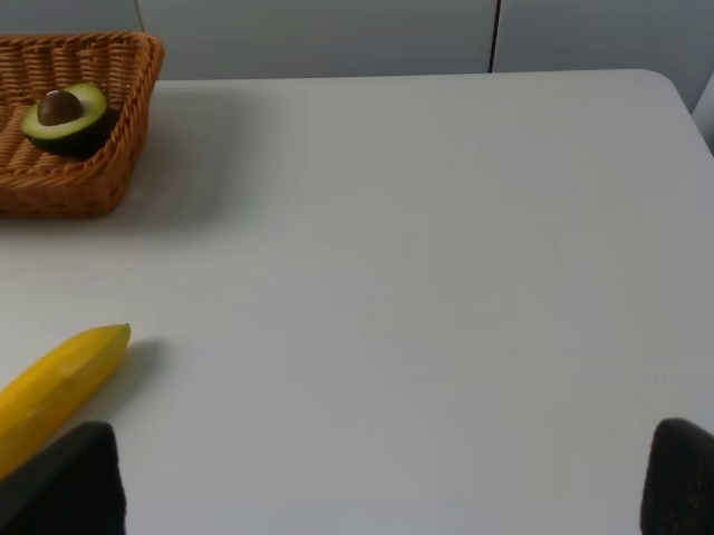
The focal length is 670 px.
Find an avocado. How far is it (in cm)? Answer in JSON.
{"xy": [66, 117], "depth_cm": 53.4}
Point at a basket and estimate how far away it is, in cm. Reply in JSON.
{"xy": [67, 184], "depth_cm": 46.9}
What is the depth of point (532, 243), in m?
0.504
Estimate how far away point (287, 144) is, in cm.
59.0
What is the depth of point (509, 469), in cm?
38.5
